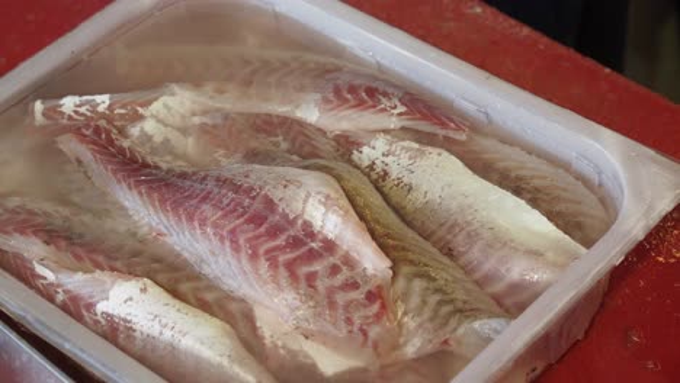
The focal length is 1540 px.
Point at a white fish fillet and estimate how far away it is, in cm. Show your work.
Position in the image: (268, 93)
Edges: (35, 102), (465, 128)
Size in pixels = sqrt((465 - 35)^2 + (128 - 102)^2) = 431 px
Real size: about 25.0 cm
Distance from the camera = focal length * real size / size in pixels = 1540 * 25.0 / 431 = 89.3 cm
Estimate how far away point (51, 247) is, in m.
0.815
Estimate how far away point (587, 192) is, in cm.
82.9
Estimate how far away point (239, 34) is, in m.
0.958
